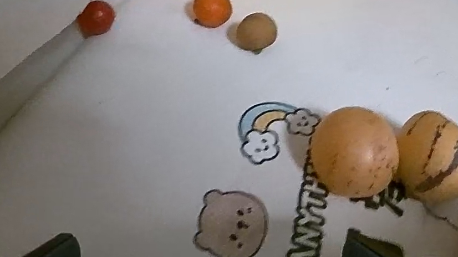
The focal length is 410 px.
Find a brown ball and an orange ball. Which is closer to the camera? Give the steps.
Brown ball: at (353, 150), depth ≈ 18.8 cm
Orange ball: at (212, 8), depth ≈ 28.6 cm
Compare the depths: 18.8 < 28.6
Answer: brown ball
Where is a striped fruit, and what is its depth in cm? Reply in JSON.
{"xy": [439, 160], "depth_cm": 18.2}
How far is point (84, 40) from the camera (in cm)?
26.9
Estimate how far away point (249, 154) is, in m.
0.22
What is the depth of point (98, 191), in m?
0.19
